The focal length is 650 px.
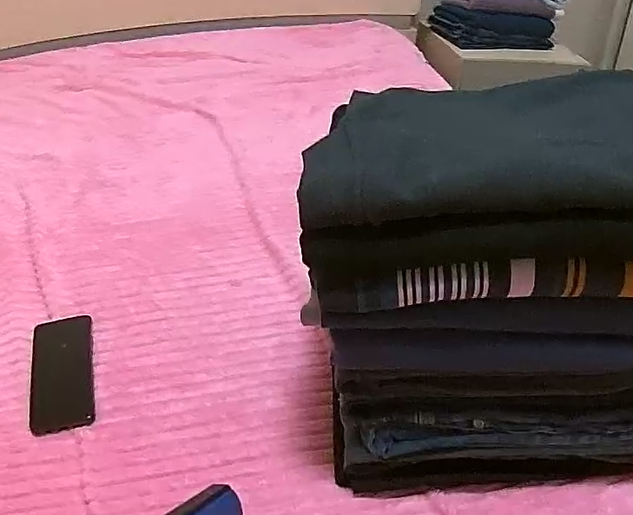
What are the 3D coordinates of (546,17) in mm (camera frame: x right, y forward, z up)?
(602, 1633, 689)

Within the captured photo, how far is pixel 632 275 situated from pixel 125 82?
1240 millimetres

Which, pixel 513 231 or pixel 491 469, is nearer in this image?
pixel 513 231

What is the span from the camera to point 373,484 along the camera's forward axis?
59.9cm

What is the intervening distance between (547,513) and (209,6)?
1509 mm

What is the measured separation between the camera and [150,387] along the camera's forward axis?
711 mm

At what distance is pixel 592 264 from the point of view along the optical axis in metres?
0.45

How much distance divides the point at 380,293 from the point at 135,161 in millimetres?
754

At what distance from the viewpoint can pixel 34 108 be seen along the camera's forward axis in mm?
1317

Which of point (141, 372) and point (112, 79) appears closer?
point (141, 372)

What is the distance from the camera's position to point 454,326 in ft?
1.65

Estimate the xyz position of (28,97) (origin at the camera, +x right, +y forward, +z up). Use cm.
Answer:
(-68.2, 136.5, 38.2)

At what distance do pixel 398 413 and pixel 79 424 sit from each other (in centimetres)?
36.1

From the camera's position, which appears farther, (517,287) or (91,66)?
(91,66)

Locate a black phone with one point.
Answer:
[62, 374]

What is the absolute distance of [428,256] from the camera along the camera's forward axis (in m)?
0.47

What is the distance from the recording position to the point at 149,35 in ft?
5.39

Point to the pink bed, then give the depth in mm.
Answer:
[32,234], 951 mm

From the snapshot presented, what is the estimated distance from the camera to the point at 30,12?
151.7 centimetres
